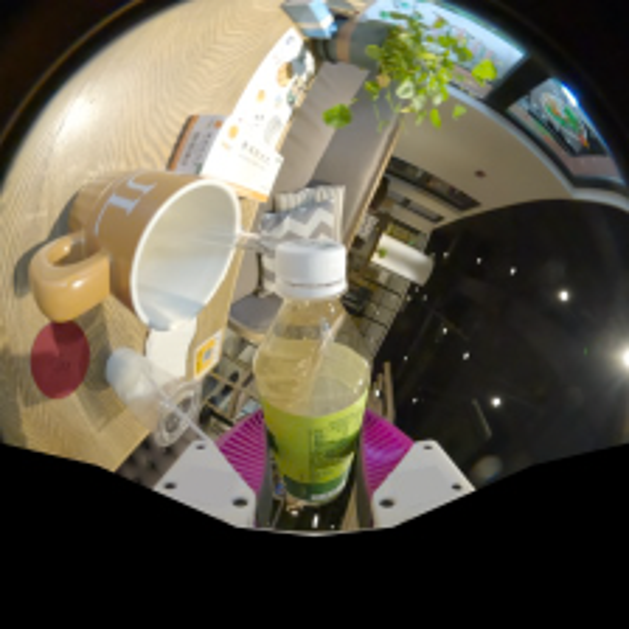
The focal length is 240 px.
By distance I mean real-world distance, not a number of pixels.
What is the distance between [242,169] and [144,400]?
0.880 ft

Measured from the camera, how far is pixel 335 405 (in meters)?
0.091

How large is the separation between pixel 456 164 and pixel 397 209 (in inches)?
138.80

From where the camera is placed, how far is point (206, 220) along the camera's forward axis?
0.466 ft

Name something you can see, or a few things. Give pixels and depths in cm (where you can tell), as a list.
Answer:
- pale table (113, 127)
- white pitcher (175, 248): 14.8 cm
- plant (422, 63)
- bottle (310, 380): 9.0 cm

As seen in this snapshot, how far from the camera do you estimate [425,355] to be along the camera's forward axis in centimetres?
425.9

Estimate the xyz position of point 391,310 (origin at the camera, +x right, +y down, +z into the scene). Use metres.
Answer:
(1.994, -0.078, 6.269)

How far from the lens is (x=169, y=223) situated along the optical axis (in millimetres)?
136

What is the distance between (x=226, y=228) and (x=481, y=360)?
330.9 cm

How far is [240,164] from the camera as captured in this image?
0.221 m

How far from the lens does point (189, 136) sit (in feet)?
0.538

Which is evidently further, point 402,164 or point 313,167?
point 402,164

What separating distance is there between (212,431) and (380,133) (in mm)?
3907

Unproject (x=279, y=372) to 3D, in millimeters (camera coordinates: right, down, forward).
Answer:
(-14, 23, 92)

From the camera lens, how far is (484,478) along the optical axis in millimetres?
1571

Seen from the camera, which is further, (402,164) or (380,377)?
(380,377)

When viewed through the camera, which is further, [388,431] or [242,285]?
[242,285]

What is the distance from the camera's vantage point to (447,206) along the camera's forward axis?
376.0 cm
